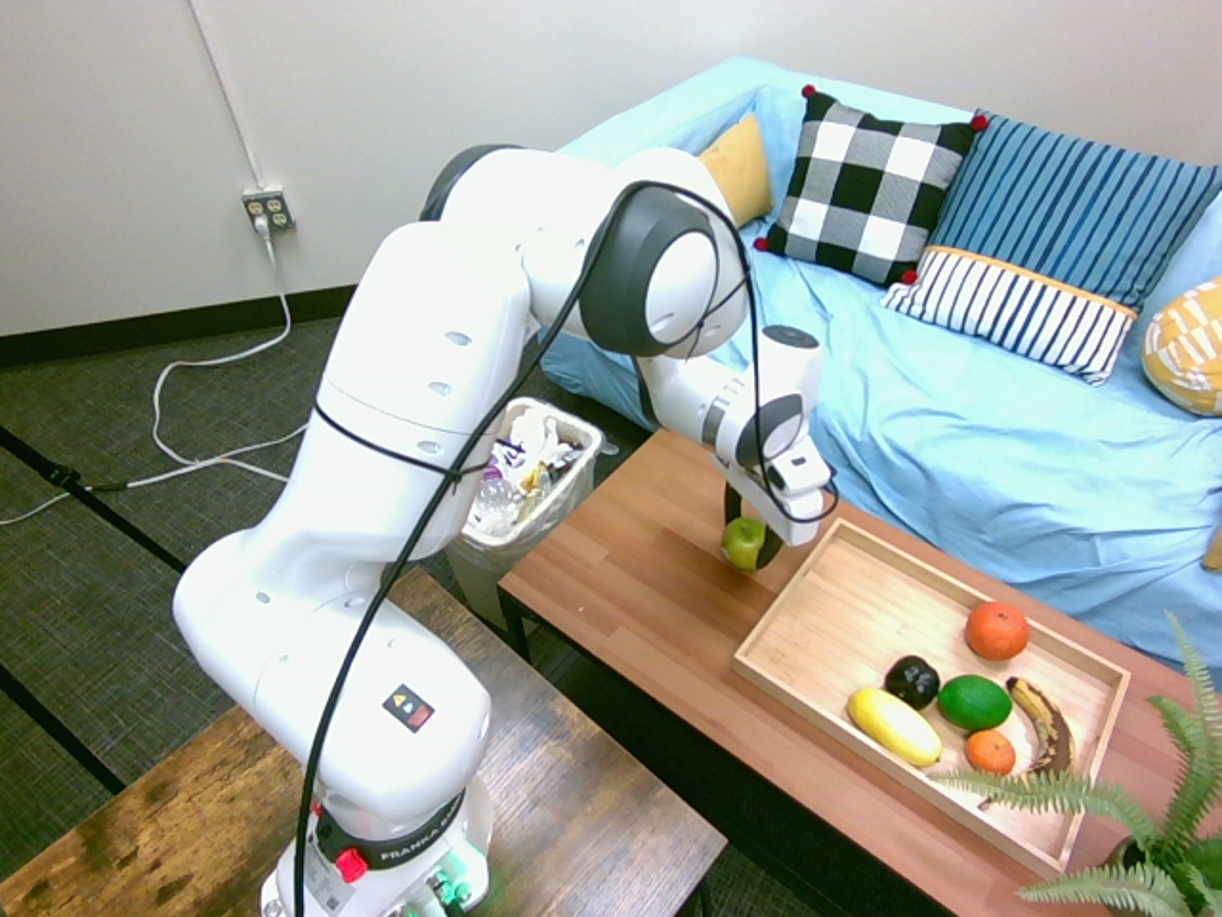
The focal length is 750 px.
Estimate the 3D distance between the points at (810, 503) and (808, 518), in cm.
2.0
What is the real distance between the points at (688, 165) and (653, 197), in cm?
11.2
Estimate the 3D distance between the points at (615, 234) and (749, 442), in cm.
41.3
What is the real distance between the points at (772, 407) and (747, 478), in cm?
20.6
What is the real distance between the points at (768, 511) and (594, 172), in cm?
59.2
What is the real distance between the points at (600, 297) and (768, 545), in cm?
63.1
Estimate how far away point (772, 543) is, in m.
0.991
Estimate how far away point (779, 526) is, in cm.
94.3
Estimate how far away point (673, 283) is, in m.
0.436
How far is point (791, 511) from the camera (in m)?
0.901
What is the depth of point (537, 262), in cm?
46.1
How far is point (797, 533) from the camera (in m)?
0.916
